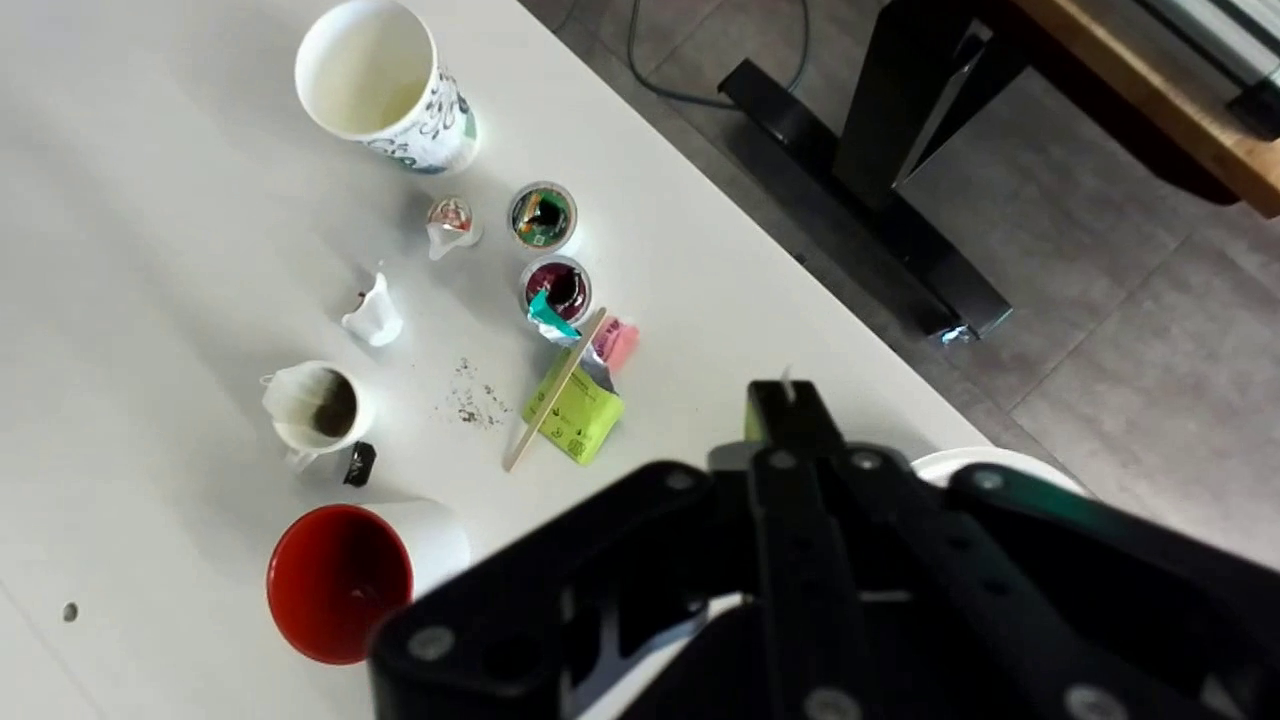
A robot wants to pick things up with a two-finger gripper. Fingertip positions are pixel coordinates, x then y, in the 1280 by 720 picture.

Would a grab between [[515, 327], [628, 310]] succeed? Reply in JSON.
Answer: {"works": true}

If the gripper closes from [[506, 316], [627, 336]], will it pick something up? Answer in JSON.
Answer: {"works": true}

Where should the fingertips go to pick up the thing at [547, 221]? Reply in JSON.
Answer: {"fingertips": [[515, 325], [626, 326]]}

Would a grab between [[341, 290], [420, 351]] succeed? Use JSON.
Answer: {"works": true}

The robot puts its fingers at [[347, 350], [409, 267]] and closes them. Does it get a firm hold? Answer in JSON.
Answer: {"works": false, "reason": "blocked"}

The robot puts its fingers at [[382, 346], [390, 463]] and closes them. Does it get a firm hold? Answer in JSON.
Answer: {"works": false, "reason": "slips"}

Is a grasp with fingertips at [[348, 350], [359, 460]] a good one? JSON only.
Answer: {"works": true}

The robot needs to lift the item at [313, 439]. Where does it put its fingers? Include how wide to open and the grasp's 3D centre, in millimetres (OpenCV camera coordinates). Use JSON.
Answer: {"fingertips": [[311, 353], [322, 473]], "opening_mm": 83, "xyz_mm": [-226, 35, 505]}

